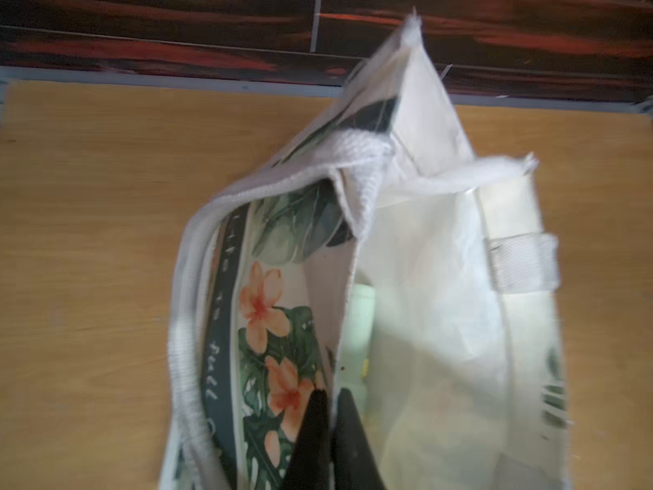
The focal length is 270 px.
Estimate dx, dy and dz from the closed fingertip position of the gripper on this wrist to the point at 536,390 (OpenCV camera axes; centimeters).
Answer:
(14.9, 4.5, 10.0)

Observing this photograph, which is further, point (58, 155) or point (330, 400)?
point (58, 155)

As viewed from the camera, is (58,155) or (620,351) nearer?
(58,155)

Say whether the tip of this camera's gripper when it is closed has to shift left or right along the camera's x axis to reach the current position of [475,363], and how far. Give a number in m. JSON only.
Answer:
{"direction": "right", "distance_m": 0.109}

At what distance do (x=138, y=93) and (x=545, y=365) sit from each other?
1.772 feet

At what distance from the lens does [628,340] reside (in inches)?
16.54

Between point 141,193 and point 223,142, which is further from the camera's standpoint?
point 223,142

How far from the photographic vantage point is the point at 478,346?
0.201 meters

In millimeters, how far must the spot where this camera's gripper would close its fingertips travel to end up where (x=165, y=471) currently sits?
290

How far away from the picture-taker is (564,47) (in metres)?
0.445

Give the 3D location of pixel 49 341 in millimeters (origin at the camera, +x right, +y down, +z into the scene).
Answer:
(-296, 96, 288)

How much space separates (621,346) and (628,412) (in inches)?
3.33

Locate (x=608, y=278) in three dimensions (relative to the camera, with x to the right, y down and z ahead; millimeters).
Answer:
(456, 50, 447)

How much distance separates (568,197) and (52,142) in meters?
0.783

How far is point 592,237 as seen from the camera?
18.30 inches

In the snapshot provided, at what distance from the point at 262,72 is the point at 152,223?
26.8 cm

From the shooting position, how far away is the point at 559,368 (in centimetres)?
19.8

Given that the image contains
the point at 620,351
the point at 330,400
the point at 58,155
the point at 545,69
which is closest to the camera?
the point at 330,400

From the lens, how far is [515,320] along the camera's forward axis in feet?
0.656

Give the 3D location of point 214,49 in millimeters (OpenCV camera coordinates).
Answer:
(-158, -256, 384)

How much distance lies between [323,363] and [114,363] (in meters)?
0.319

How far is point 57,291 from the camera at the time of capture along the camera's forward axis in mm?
302

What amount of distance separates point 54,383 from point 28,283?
0.108 meters

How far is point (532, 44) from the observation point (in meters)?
0.433

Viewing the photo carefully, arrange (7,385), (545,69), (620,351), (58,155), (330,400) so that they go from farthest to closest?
(545,69) → (620,351) → (58,155) → (7,385) → (330,400)

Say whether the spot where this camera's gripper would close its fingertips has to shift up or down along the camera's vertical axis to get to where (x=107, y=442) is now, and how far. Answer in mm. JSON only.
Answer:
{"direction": "down", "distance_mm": 135}

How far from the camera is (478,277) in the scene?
0.644ft
